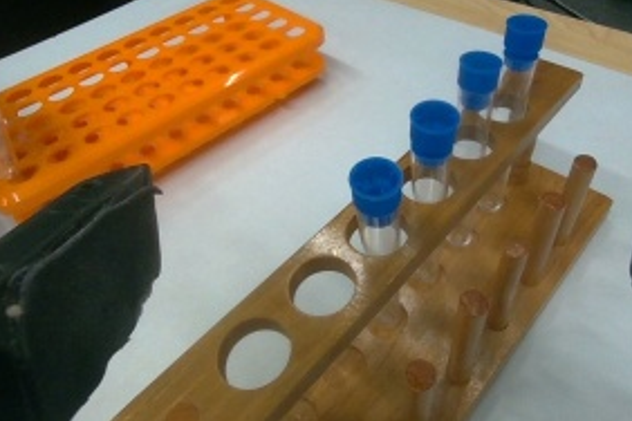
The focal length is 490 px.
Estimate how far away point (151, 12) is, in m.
0.533
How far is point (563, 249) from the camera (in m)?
0.246
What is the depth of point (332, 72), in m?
0.410
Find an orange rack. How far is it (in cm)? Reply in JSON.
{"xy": [133, 106], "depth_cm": 31.9}
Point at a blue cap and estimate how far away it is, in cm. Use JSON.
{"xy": [435, 117], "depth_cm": 16.3}
